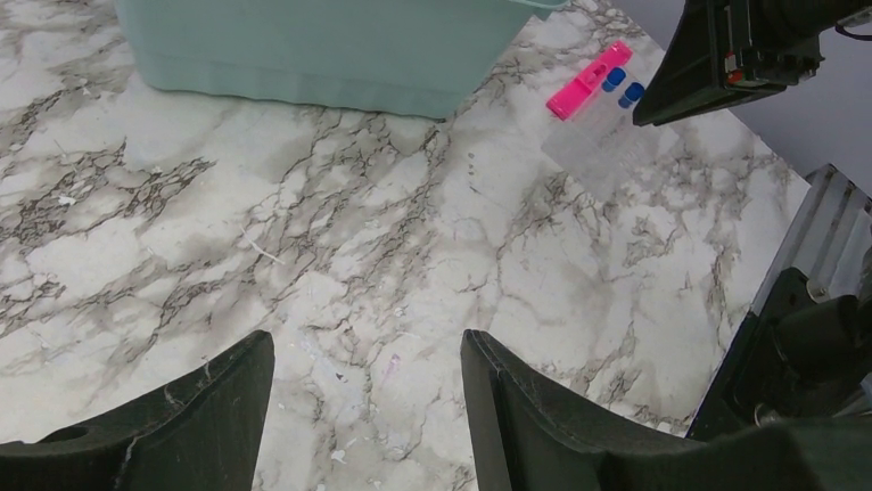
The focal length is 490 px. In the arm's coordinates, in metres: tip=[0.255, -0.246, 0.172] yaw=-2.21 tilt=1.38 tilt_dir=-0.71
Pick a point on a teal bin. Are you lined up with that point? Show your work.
Teal bin: at (387, 56)
Going straight down, the gripper lands at: (294, 437)
Offset right in the image: about 0.031 m
Offset up in the image: about 0.241 m
Image right, in the arm's axes = (cos(yaw), sin(yaw)) = (cos(-2.21), sin(-2.21)) = (-0.597, -0.803)
Image up, in the arm's axes = (-sin(yaw), cos(yaw)) = (0.803, -0.597)
Move = offset right * image right + offset up * image up = 0.031 * (-0.597, -0.803) + 0.241 * (0.803, -0.597) = (0.175, -0.169) m
Goal = tip + move = (0.255, -0.246) + (0.175, -0.169) = (0.430, -0.415) m
Length of the move = sqrt(0.175^2 + (-0.169)^2) = 0.243 m
Lined up (within 0.02 m)? 0.243 >= 0.02, so no
